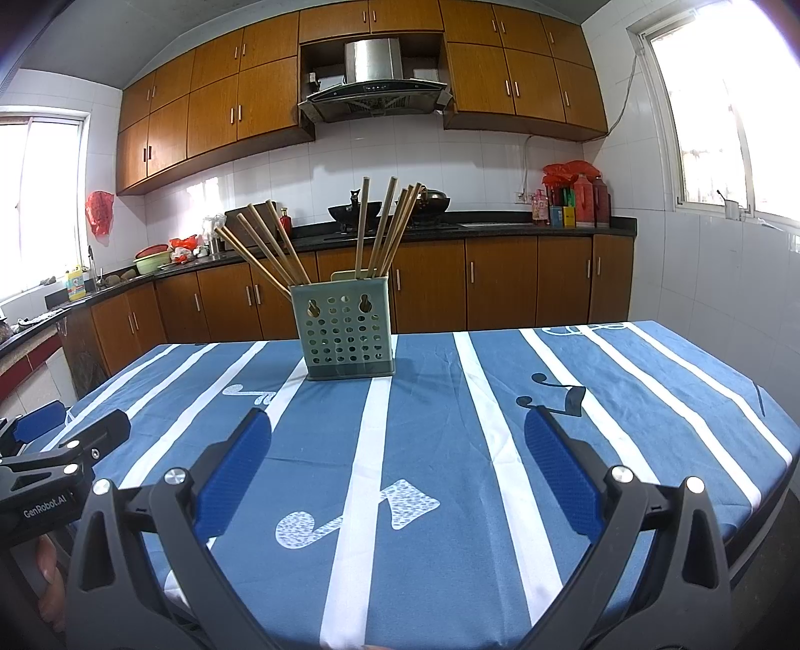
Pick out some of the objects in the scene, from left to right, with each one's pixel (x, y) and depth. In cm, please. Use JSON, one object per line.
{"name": "wooden kitchen cabinet", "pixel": [180, 304], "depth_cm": 154.2}
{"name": "wooden kitchen cabinet", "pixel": [212, 116], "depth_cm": 134.9}
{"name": "wooden kitchen cabinet", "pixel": [227, 292], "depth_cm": 153.4}
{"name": "wooden kitchen cabinet", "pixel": [267, 99], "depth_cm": 134.7}
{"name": "stainless steel range hood", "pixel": [374, 84], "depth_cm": 129.5}
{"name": "blue striped tablecloth", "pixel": [412, 508], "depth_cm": 21.8}
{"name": "wooden kitchen cabinet", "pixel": [427, 279], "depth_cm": 155.5}
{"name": "wooden kitchen cabinet", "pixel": [502, 272], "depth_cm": 154.9}
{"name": "wooden kitchen cabinet", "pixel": [564, 281], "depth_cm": 156.6}
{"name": "wooden kitchen cabinet", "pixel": [613, 256], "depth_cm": 151.5}

